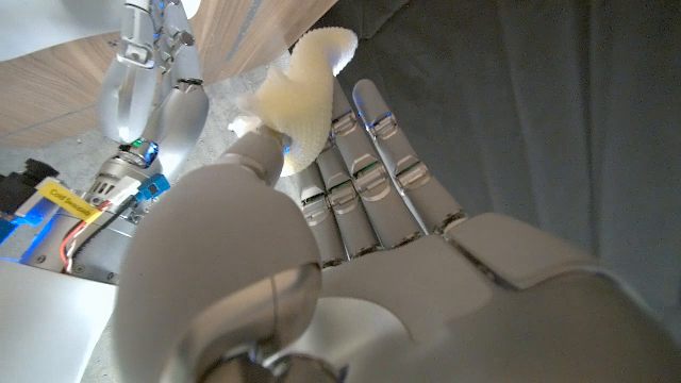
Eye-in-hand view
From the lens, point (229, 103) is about 849 mm away.
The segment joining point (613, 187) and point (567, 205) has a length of 68 mm.
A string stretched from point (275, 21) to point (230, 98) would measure 416 mm.
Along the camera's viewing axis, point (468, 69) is 440 mm out.
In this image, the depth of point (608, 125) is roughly 338 mm.
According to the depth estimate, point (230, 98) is 846 mm from the camera.
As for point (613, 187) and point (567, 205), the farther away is point (567, 205).
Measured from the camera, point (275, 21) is 511 mm away.
